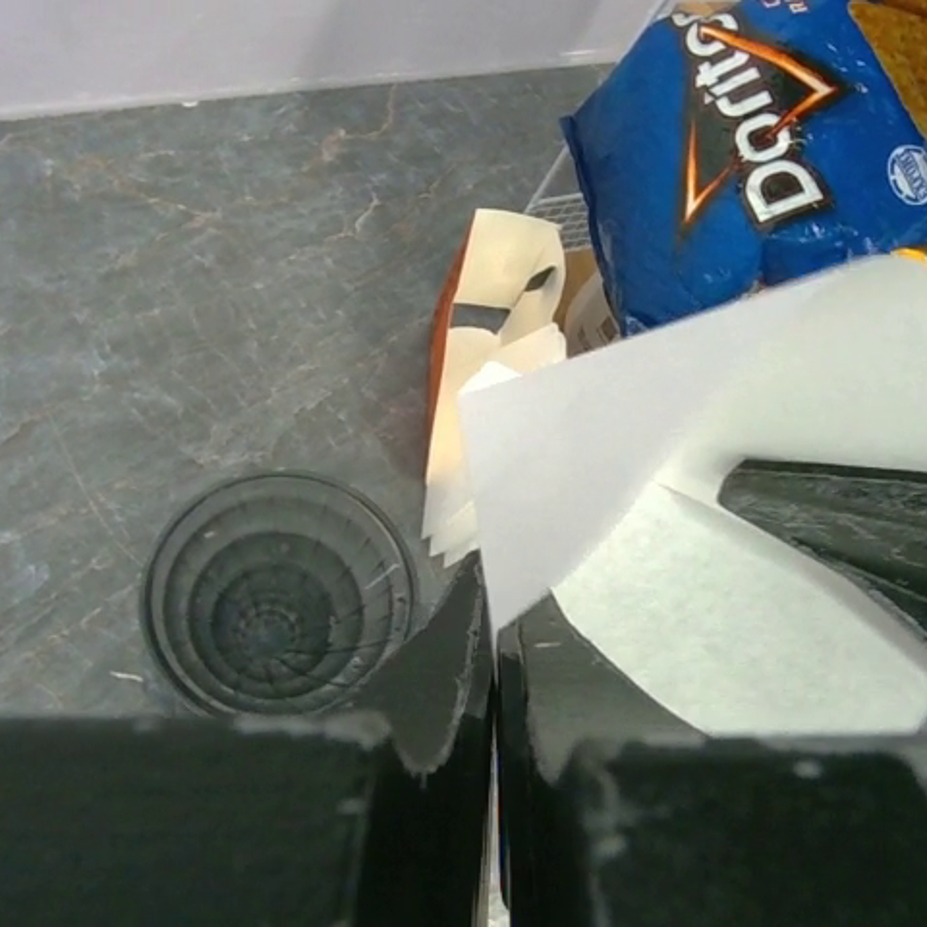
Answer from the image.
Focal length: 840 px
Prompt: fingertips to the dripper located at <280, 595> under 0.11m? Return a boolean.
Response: False

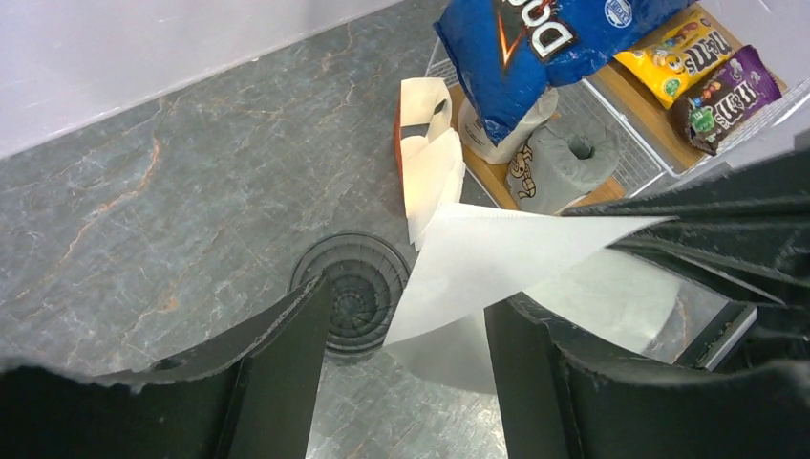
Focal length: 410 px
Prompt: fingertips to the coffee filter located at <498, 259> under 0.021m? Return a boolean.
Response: False

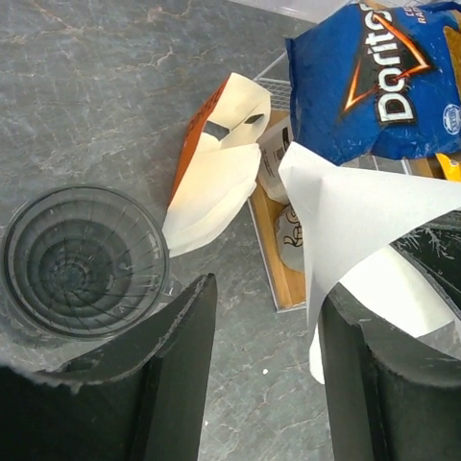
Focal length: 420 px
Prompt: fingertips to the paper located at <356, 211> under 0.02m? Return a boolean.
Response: False

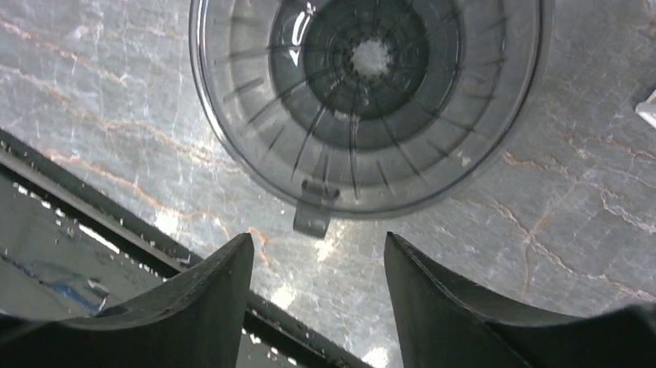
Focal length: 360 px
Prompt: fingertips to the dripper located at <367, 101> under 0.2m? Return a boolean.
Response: True

